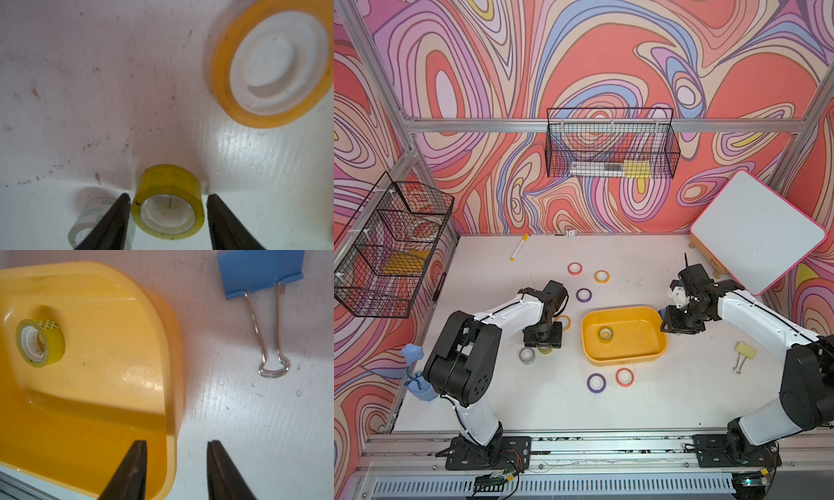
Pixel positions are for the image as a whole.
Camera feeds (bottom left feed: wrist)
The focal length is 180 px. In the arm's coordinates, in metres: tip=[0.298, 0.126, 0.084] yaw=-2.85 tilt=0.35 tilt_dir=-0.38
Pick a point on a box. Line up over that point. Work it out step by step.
Box: at (99, 384)
Spot straight below the gripper: (205, 389)
Error right in the image: about -0.117 m
Error up in the image: about -0.010 m (measured in the arm's xy plane; from this camera angle, the point appears above the landing spot)
Image right, in the arm's axes = (cos(yaw), sin(yaw)) = (cos(-2.85), sin(-2.85)) = (-0.958, -0.287)
Image up, in the arm's axes = (-sin(yaw), cos(yaw)) = (0.287, -0.958)
Move = error right * image right + error up * image up = -0.117 * (-0.958, -0.287) + (-0.010) * (0.287, -0.958) = (0.109, 0.043) m
New position = tip + move = (0.298, 0.126) + (0.109, 0.043) = (0.407, 0.169) m
Length of the move = sqrt(0.109^2 + 0.043^2) = 0.117 m
Lined up before moving (within 0.02 m)? 0.117 >= 0.02, so no
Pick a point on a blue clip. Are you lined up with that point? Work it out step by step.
Blue clip: at (263, 260)
Spot straight below the gripper: (205, 389)
Error right in the image: about 0.036 m
Error up in the image: about 0.098 m
Image right, in the arm's axes = (cos(yaw), sin(yaw)) = (cos(-2.85), sin(-2.85)) = (-0.958, -0.287)
Image up, in the arm's axes = (-sin(yaw), cos(yaw)) = (0.287, -0.958)
Move = error right * image right + error up * image up = 0.036 * (-0.958, -0.287) + 0.098 * (0.287, -0.958) = (-0.006, -0.104) m
New position = tip + move = (0.298, 0.126) + (-0.006, -0.104) = (0.292, 0.022) m
Length of the move = sqrt((-0.006)^2 + (-0.104)^2) = 0.104 m
Lined up (within 0.02 m)? 0.104 >= 0.02, so no
